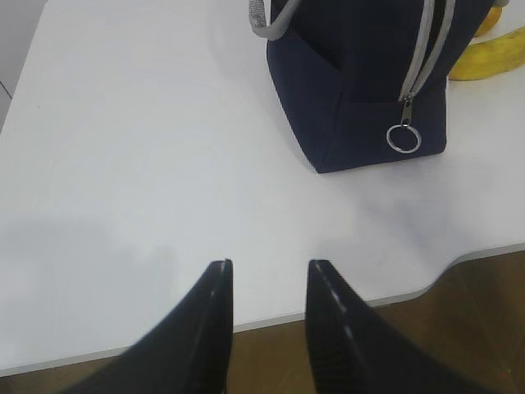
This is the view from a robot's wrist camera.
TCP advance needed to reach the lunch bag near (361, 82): 235 millimetres
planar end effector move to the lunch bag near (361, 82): right 75 millimetres, up 34 millimetres
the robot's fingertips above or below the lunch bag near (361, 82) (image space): below
